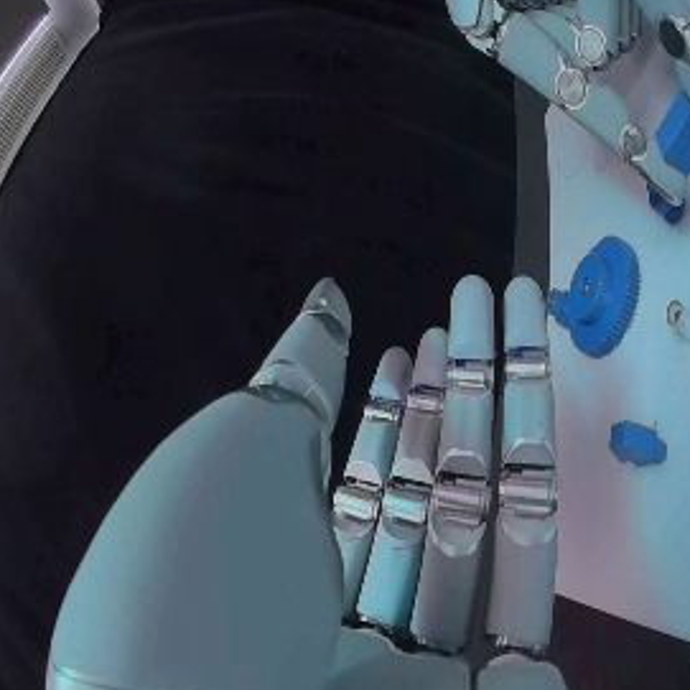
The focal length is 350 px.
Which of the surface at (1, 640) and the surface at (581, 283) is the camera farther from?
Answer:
The surface at (1, 640).
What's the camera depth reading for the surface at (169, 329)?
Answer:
Roughly 57.1 centimeters.
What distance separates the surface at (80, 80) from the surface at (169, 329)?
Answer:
Roughly 100.2 centimeters.
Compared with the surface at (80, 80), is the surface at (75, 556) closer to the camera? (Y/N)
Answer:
Y.
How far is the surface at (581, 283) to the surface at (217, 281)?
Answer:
Roughly 55.1 centimeters.
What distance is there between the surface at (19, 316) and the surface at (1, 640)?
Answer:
Roughly 60.7 centimeters.
